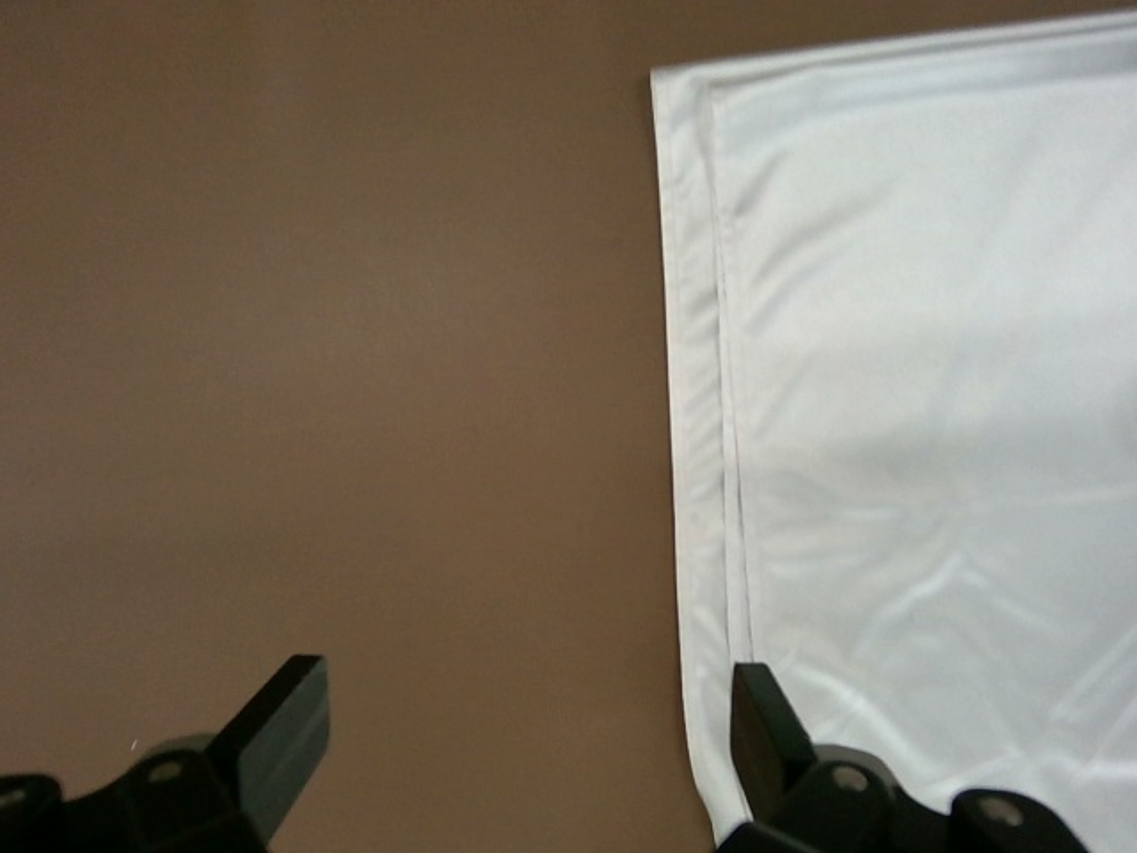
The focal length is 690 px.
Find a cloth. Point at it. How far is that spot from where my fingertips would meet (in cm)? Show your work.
Where the fingertips would meet: at (530, 694), depth ≈ 16.4 cm
Cloth: at (901, 217), depth ≈ 52.9 cm
Ahead = object depth − fingertip depth = 52.9 − 16.4 = 36.5 cm
Right of the fingertips ≈ 26.4 cm
Down from the fingertips ≈ -23.0 cm
Distance = √(ahead² + right² + down²) = √(36.5² + 26.4² + (-23.0)²) = 50.6 cm
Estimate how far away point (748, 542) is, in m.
0.574
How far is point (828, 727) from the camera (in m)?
0.597
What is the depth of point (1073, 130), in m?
0.512
